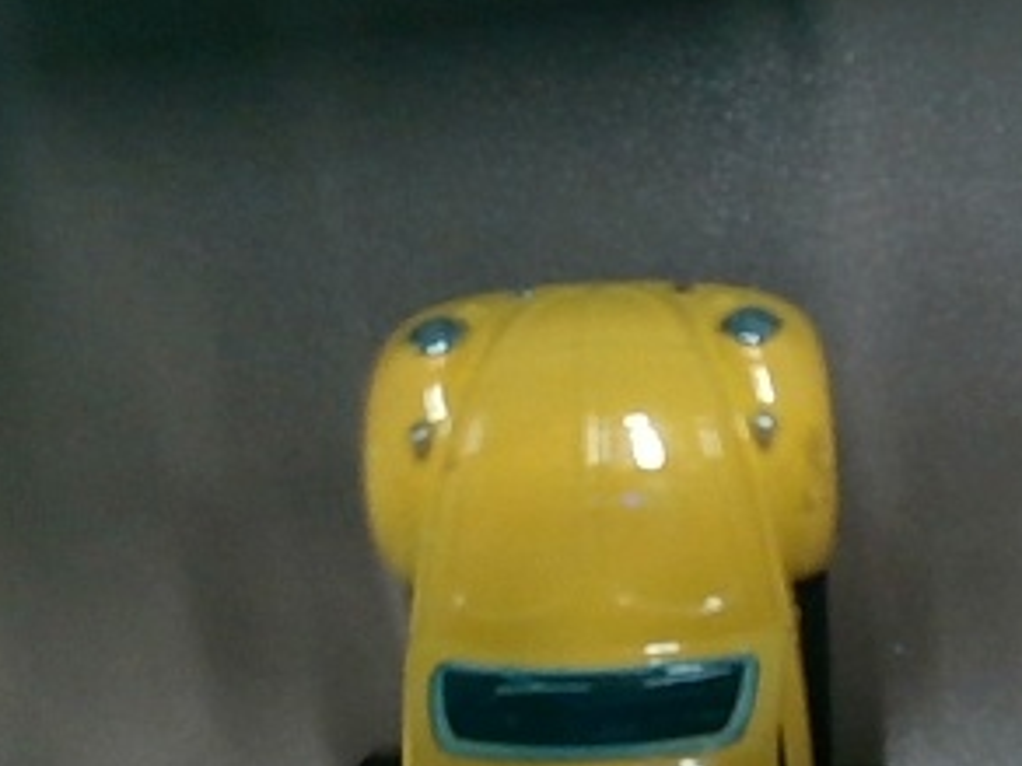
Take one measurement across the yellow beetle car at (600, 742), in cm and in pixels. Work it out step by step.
Actual span ≈ 4.0 cm
Edges: (404, 747), (816, 737)
Span in the image = √((816 − 404)² + (747 − 737)²) = 412 px
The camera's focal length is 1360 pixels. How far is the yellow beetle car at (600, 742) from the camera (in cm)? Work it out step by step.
Distance from the camera = focal length × actual span ÷ span in the image = 1360 × 4.0 ÷ 412 = 13.2 cm
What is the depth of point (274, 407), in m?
0.159
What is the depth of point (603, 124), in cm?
15.4
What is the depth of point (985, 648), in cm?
16.3
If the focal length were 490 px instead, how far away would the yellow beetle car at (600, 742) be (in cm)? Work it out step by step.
Distance from the camera = focal length × actual span ÷ span in the image = 490 × 4.0 ÷ 412 = 4.8 cm
